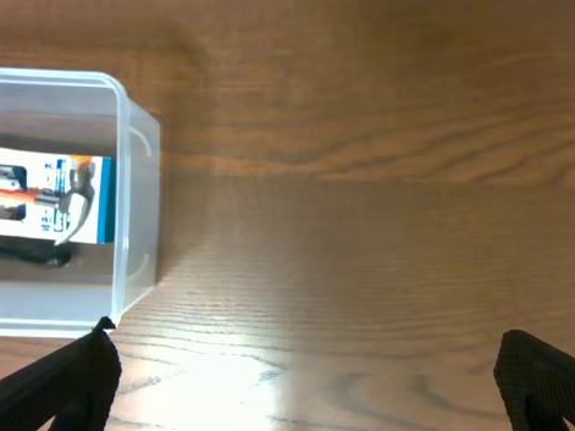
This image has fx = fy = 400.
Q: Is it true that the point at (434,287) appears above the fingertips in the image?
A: Yes
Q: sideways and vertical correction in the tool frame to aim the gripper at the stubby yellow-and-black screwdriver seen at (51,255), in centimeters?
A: Left: 23.0 centimeters and down: 10.8 centimeters
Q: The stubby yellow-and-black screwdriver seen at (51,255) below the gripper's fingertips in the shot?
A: No
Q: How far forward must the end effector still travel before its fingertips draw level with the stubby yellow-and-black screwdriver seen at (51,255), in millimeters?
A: 236 millimeters
